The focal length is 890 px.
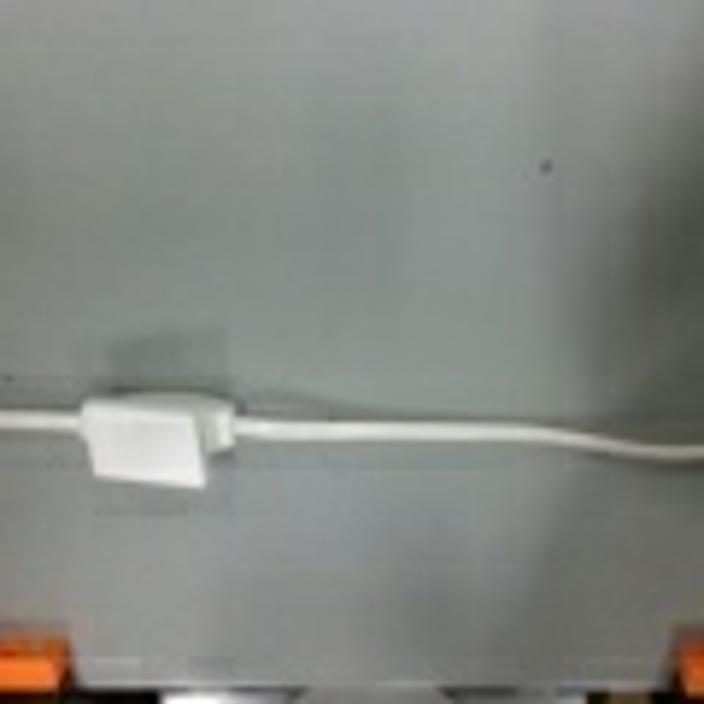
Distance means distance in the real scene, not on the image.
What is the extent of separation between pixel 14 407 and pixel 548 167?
0.721ft

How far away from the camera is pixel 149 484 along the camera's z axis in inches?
14.11

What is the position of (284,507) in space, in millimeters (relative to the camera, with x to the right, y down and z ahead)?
(-39, 52, 362)

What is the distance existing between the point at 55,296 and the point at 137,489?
8.3 cm

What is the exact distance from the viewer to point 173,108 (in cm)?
31.0

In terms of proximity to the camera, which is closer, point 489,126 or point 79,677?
point 489,126

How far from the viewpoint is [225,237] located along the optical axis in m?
0.326

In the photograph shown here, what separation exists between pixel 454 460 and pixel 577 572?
0.073 m

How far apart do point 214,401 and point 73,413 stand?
2.18 inches

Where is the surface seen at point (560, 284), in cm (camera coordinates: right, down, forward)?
(6.7, -3.6, 33.0)

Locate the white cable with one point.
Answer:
[442, 437]

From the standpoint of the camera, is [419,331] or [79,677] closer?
[419,331]

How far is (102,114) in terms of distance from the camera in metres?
0.311

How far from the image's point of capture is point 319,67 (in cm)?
30.6

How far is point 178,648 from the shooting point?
0.388 metres

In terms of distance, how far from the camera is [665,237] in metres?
0.324

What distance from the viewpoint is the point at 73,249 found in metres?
0.327
